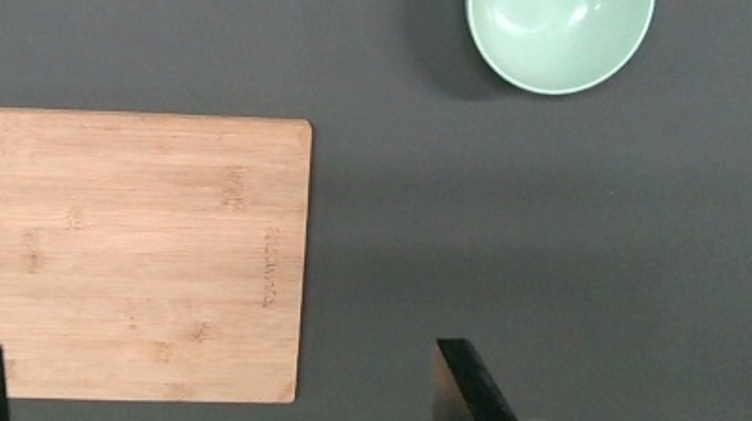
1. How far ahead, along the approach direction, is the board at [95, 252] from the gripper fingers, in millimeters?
408 mm.
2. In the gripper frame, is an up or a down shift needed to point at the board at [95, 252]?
Down.
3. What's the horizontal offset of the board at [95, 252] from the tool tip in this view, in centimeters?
12.7 cm to the left.
